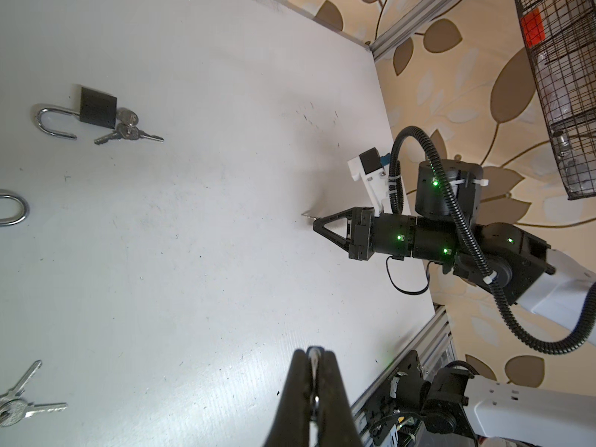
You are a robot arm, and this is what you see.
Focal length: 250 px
Input: which one is more distant pixel <429, 321> or pixel <237, 82>
(1) pixel <429, 321>
(2) pixel <237, 82>
Output: 1
Input: How far does the camera sit from pixel <553, 146>?
(1) 39.7 cm
(2) 4.0 cm
(3) 8.6 cm
(4) 18.5 cm
Output: 1
Input: Is pixel <225, 136> less than 60 cm from the camera?
(1) No
(2) Yes
Output: 2
Input: Which is closer to the camera if you compare pixel <408, 111> and pixel <188, 78>?
(1) pixel <408, 111>
(2) pixel <188, 78>
Output: 2
Input: is the camera less than 16 cm away from pixel <254, 295>
(1) Yes
(2) No
Output: 2
Input: I need the actual distance from pixel <553, 146> to pixel <237, 82>, not the on-screen one.
(1) 33.0 cm
(2) 54.0 cm
Output: 2
